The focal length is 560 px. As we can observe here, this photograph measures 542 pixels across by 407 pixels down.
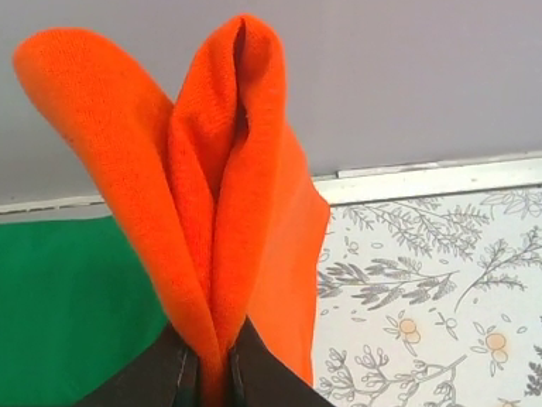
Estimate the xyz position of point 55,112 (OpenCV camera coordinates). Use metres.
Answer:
(-0.044, -0.019, 0.112)

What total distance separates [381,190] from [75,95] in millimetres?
342

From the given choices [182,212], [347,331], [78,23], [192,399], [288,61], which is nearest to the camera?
[192,399]

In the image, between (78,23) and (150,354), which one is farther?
(78,23)

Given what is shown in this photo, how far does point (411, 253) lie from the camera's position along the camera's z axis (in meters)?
0.406

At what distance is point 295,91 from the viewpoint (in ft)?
1.102

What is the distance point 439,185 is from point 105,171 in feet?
1.170

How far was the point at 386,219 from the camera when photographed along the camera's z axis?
16.43 inches

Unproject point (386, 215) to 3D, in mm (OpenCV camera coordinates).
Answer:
(84, 9, 418)

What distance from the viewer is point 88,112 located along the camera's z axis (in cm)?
11.2

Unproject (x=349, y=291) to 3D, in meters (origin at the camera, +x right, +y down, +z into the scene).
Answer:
(0.055, 0.063, 0.397)

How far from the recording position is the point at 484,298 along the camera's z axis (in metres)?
0.392

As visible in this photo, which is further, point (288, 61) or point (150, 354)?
point (288, 61)

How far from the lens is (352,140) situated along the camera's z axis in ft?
1.313

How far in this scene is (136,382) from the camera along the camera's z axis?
0.086 m

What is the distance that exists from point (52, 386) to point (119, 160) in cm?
27.4

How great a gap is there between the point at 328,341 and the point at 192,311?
0.295 m

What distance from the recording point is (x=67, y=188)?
1.360 feet

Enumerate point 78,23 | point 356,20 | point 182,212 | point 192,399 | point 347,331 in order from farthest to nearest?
point 347,331 → point 356,20 → point 78,23 → point 182,212 → point 192,399

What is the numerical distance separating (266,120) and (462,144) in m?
0.321

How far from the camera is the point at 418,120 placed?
38.2 cm

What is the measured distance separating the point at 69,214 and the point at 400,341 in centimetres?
26.6

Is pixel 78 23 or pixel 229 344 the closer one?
pixel 229 344
